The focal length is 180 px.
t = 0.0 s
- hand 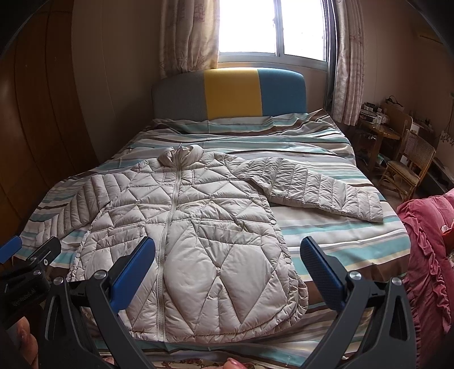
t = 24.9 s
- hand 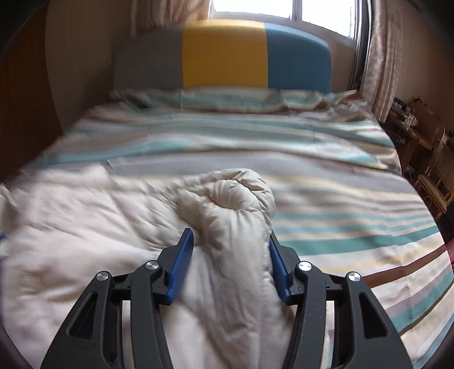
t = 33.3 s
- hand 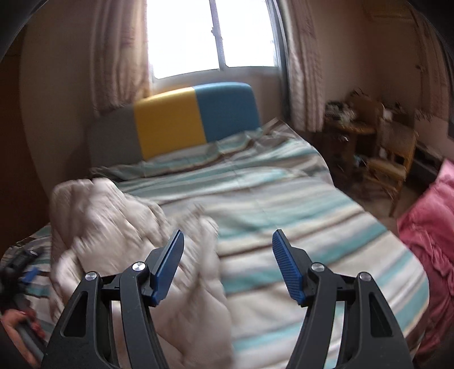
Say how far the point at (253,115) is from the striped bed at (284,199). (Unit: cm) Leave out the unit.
75.4
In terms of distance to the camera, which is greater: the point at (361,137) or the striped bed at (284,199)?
point at (361,137)
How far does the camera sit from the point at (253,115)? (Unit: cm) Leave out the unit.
101.0
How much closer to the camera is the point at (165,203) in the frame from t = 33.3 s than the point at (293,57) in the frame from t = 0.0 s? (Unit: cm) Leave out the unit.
62.7
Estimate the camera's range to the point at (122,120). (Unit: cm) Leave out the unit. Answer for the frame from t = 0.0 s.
131.0
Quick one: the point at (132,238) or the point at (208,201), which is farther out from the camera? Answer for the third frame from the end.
point at (208,201)
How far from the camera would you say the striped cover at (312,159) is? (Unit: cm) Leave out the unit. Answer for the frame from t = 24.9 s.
25.2
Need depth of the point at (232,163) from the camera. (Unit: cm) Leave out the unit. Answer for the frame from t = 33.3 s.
82.2
